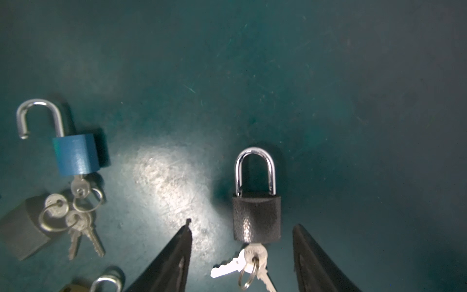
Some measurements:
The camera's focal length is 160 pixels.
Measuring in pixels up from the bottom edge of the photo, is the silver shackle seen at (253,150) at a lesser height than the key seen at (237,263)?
No.
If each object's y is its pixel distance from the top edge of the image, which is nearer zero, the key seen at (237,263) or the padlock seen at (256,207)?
The padlock.
